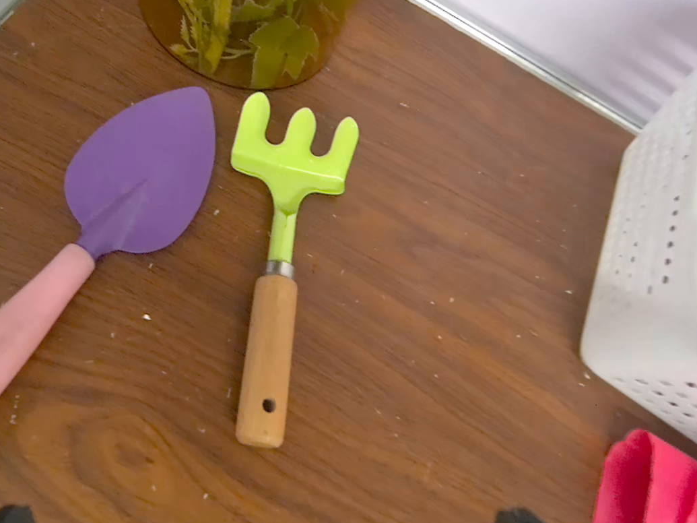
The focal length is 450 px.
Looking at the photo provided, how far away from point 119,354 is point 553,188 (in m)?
0.33

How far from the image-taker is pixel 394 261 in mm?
299

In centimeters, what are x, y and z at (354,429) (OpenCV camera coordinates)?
(0.1, 8.5, 25.1)

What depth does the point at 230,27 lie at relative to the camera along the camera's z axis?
10.48 inches

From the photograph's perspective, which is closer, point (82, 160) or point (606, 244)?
point (82, 160)

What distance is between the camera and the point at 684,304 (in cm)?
24.2

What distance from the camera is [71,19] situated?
0.882 ft

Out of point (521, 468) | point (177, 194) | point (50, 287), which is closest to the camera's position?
point (50, 287)

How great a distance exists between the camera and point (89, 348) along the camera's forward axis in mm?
208

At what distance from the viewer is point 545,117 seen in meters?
0.41

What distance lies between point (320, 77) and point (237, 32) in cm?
7.6

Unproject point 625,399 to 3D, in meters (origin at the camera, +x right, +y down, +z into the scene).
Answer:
(0.173, 0.082, 0.332)

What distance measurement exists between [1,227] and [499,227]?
316mm

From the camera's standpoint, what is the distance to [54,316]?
0.640ft

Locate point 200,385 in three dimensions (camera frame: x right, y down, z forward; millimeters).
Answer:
(-77, 60, 225)

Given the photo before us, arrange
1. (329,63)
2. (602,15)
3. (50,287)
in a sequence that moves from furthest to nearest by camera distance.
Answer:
1. (602,15)
2. (329,63)
3. (50,287)

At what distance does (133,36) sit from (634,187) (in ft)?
1.21

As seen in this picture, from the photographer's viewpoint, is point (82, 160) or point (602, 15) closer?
point (82, 160)

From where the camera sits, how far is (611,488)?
11.75 inches

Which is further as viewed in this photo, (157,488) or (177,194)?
(177,194)

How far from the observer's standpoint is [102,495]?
0.19 metres

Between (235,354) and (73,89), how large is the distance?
0.600 feet

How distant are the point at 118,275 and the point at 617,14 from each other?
41.6 centimetres
